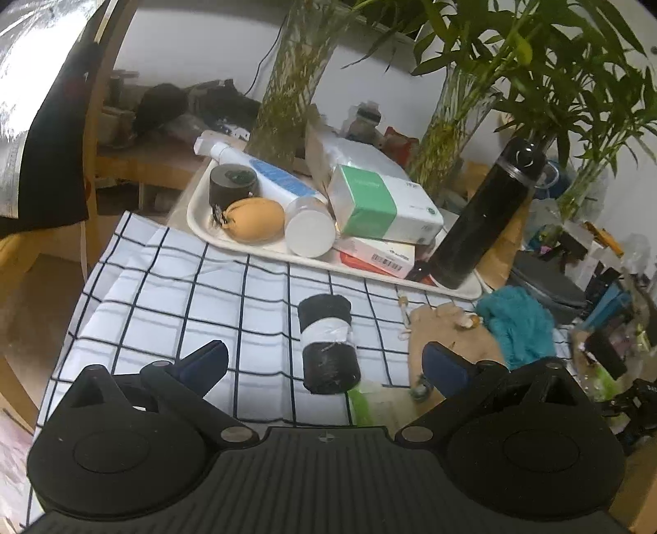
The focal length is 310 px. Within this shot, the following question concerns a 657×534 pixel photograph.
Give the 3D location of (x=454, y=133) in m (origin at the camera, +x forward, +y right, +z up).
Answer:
(0.417, 0.205, 0.223)

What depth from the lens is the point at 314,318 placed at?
0.253m

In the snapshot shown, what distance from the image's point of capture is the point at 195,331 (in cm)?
22.6

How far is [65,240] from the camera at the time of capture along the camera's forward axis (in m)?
0.625

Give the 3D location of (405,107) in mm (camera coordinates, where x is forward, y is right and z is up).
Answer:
(892, 269, 558)

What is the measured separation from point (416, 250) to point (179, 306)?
0.302 metres

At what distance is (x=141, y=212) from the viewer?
2.057ft

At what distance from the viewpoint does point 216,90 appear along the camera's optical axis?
1.905 feet

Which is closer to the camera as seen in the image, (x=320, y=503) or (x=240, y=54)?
(x=320, y=503)

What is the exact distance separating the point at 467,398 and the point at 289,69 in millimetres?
430

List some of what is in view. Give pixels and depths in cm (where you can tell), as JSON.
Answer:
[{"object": "white band", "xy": [324, 331]}, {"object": "checked cloth", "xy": [173, 304], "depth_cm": 23.4}, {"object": "teal bath pouf", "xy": [518, 323], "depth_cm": 27.7}, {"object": "black flask", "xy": [489, 218], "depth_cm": 36.2}, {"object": "green box", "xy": [382, 206], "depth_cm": 33.9}, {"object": "orange pouch", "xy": [255, 219], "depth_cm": 30.9}]

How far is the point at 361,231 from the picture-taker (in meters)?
0.357

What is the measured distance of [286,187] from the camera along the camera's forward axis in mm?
371

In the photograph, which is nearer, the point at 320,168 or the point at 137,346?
the point at 137,346

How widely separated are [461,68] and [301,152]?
0.951 feet

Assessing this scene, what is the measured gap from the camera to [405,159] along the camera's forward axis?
762 millimetres

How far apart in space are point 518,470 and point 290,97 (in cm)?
45.4

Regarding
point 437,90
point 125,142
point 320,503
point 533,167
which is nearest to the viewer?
point 320,503
